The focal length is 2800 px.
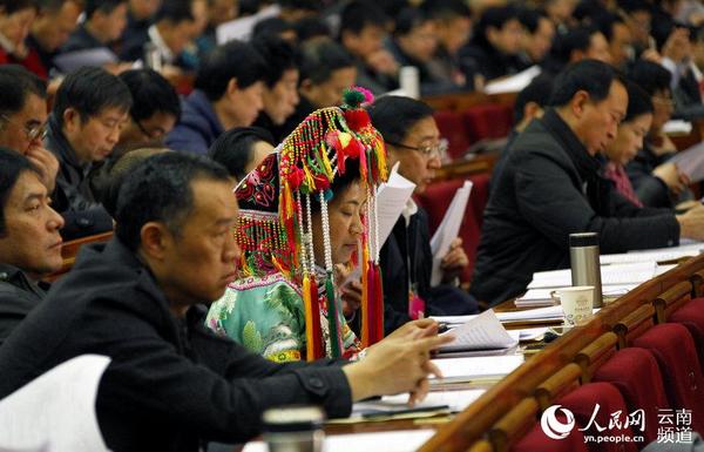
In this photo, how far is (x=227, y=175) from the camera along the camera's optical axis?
4.30 m

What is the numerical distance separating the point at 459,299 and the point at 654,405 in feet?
10.6

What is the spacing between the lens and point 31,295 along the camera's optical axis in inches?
200

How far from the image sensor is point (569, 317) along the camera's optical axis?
564 centimetres

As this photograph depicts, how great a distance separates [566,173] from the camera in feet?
27.5

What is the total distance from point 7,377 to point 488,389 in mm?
788

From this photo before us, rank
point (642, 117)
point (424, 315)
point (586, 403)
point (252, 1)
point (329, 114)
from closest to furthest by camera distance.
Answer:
point (586, 403) < point (329, 114) < point (424, 315) < point (642, 117) < point (252, 1)

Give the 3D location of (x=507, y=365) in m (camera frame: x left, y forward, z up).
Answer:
(-0.27, 4.87, -0.24)

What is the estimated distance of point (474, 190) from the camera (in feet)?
34.1

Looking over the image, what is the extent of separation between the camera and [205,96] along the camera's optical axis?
10.4 m

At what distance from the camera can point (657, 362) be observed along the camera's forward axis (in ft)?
17.2

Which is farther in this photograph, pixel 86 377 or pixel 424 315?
pixel 424 315

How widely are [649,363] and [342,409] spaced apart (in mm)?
1094

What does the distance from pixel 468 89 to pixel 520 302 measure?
10538 millimetres

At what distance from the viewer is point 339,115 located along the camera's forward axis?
219 inches

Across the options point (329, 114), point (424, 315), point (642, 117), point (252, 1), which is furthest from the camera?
point (252, 1)

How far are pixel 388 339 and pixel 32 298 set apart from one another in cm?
96

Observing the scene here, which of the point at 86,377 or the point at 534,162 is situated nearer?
the point at 86,377

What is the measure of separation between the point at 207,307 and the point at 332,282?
373 mm

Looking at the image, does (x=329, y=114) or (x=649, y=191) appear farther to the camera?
(x=649, y=191)

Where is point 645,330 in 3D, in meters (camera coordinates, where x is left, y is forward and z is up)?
(-0.61, 5.82, -0.22)

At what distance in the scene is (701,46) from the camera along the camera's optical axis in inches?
715

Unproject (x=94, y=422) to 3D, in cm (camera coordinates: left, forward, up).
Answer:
(34, 371, -26)
